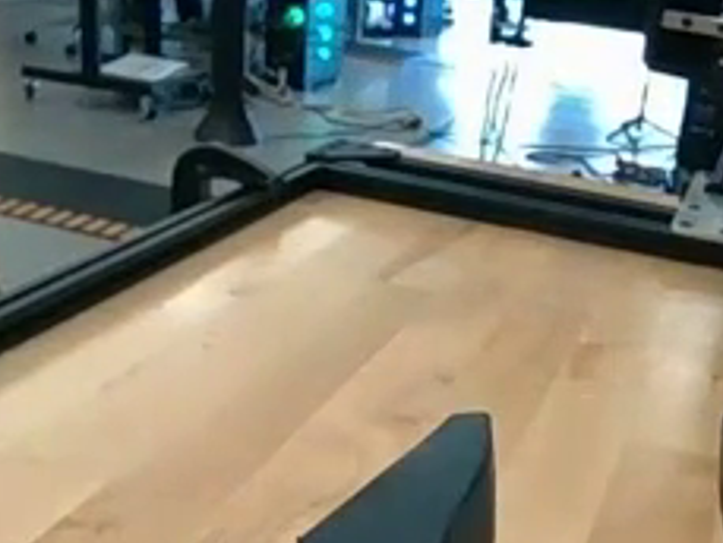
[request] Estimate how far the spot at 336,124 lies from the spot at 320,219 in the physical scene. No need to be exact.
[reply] The distance of the spot at 320,219 from the spot at 336,124 is about 3.53 m.
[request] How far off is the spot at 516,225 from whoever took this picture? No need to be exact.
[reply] The photo places the spot at 516,225 at a depth of 0.77 m.
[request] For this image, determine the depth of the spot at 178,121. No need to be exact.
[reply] The estimated depth of the spot at 178,121 from the camera is 4.38 m.
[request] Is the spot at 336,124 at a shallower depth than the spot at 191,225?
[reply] no
